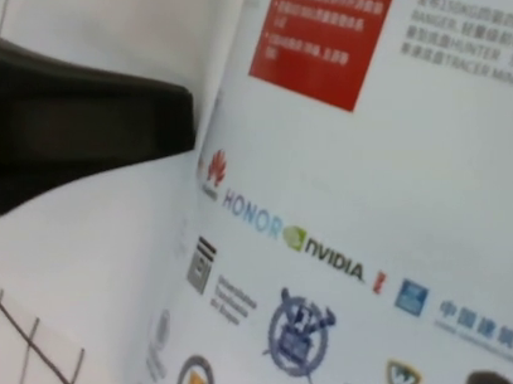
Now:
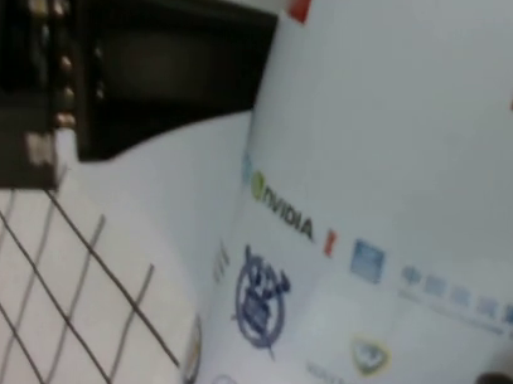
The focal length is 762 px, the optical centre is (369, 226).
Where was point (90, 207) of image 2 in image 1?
[28, 299]
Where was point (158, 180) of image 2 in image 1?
[85, 257]
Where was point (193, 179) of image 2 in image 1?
[115, 248]
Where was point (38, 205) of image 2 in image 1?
out of view
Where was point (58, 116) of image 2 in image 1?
out of view
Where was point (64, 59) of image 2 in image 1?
out of view
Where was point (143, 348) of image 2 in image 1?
out of view
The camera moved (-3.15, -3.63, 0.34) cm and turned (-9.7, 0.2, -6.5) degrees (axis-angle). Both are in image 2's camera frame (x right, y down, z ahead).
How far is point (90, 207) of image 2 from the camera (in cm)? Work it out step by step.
Same point in image 1: (28, 299)
Lens distortion: small
With the camera's turn undone = (28, 299) rotated by (9.7, -0.2, 6.5) degrees = (25, 131)
Parallax in y = 131 - 207 = -76 px
Pixels from centre = 131 - 226 = -95 px
Depth = (focal length * move down - pixels from centre * move ahead) / parallax = (762 * (-3.63) - (-95) * 0.34) / (-76) = (-2766.06 - (-32.3)) / (-76) = -2733.76 / (-76) = 36.0 cm
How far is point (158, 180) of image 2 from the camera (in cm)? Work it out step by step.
Same point in image 1: (85, 257)
Lens distortion: small
With the camera's turn undone = (85, 257) rotated by (9.7, -0.2, 6.5) degrees = (84, 95)
Parallax in y = 95 - 180 = -85 px
Pixels from centre = 95 - 226 = -131 px
Depth = (focal length * move down - pixels from centre * move ahead) / parallax = (762 * (-3.63) - (-131) * 0.34) / (-85) = (-2766.06 - (-44.54)) / (-85) = -2721.52 / (-85) = 32.0 cm
